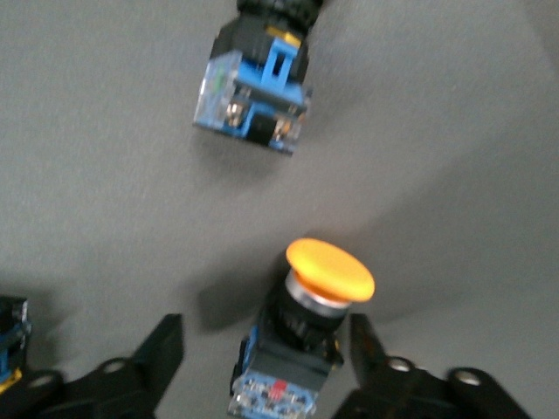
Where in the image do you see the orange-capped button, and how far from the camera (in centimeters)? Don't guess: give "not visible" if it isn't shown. (297, 340), 13.9 cm
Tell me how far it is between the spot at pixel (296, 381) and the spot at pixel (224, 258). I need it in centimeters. Around 6.1 cm
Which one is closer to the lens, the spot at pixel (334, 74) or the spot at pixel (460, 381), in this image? The spot at pixel (460, 381)
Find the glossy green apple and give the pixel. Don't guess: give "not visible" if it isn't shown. not visible
